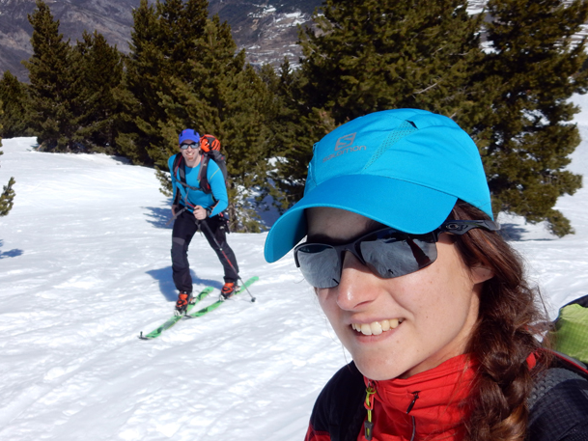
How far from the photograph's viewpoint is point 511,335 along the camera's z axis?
1107 mm

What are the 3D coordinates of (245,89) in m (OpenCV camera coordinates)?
(-1.59, -4.31, 14.77)

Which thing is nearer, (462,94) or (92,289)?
(92,289)

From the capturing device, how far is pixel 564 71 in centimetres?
1263

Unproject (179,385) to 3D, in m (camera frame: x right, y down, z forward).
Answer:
(-0.96, 1.38, 3.75)

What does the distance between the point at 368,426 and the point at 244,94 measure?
14.2 meters

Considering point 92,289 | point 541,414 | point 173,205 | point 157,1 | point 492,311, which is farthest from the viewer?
point 157,1

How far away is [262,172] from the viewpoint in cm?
1387

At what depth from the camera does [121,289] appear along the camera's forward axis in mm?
6554

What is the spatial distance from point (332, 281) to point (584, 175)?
26.4 metres

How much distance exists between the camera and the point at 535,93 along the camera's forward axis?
13.1 m

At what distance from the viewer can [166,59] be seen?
937 inches

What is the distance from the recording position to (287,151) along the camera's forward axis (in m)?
13.5

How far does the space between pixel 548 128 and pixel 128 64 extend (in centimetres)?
2511

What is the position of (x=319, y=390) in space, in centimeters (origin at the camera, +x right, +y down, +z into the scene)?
(20, 136, 360)

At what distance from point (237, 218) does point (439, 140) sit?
43.0 ft

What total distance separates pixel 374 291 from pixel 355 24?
1279 centimetres

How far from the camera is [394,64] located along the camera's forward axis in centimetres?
1211

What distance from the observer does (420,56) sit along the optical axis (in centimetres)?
1309

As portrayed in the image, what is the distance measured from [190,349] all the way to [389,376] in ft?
12.4

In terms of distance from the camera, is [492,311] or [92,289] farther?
[92,289]

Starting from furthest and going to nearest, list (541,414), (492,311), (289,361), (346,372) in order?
(289,361), (346,372), (492,311), (541,414)
